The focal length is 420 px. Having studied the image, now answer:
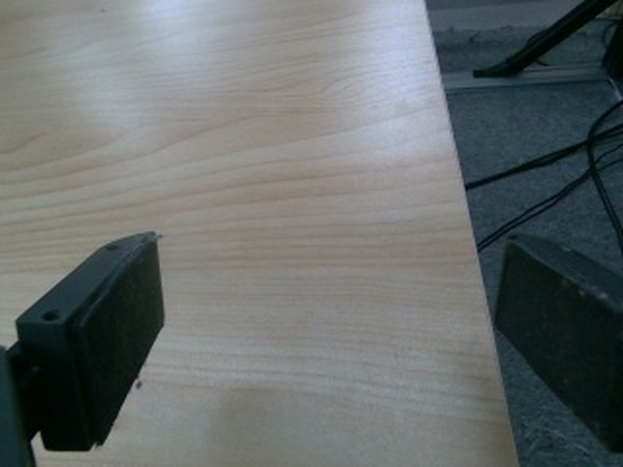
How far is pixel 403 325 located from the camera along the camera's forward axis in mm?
125

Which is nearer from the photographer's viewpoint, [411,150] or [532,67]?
[411,150]

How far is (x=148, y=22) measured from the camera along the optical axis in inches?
10.96

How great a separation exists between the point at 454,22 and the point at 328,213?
5.242ft

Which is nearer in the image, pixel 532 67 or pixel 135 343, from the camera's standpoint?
pixel 135 343

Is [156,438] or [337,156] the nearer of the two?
[156,438]

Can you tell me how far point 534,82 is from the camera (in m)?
1.217

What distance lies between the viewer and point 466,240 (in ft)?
0.460

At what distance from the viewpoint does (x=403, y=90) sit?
0.193 meters

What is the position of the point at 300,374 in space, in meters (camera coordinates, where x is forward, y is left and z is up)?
(0.120, 0.003, -0.040)

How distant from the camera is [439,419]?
0.109 m

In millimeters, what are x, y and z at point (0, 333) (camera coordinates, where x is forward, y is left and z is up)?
(139, 106, -34)

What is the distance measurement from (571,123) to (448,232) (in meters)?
1.171

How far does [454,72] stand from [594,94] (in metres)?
0.376

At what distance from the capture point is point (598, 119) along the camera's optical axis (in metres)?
1.082

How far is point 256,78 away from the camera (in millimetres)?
216

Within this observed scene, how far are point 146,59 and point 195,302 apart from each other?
0.575 feet
